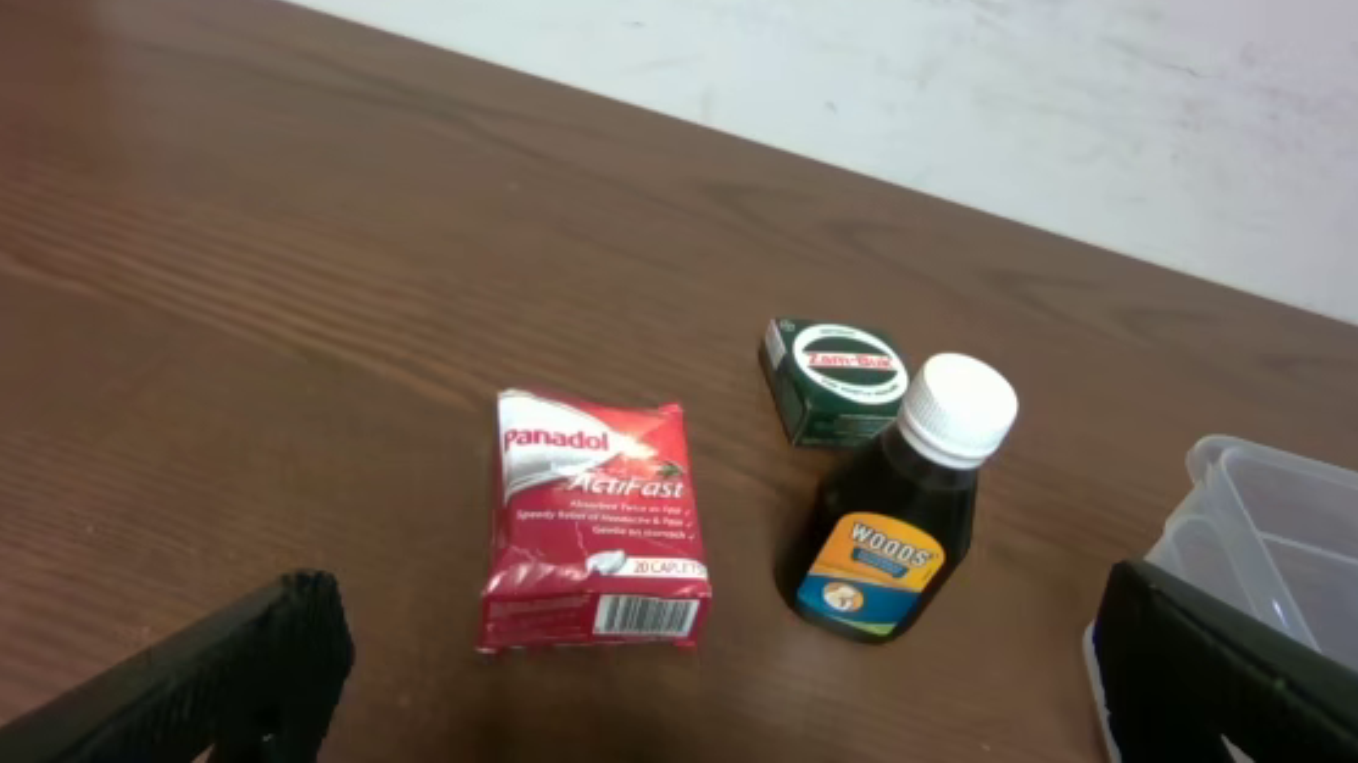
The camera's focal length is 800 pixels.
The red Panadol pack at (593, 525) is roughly 0.07m across.
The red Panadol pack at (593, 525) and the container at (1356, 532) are 0.25m apart.
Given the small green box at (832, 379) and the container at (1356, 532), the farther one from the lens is the small green box.
